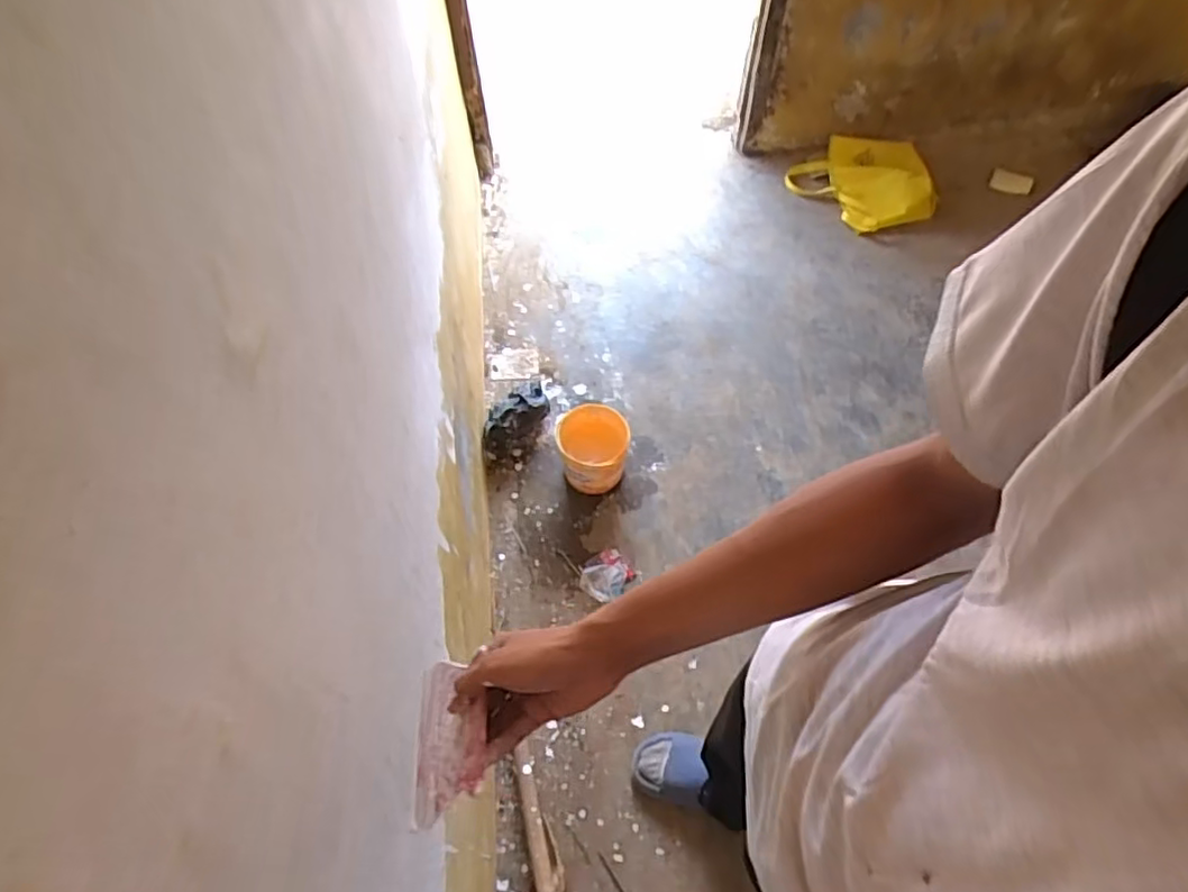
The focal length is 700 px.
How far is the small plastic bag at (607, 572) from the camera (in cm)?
151.6
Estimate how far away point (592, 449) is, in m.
1.505
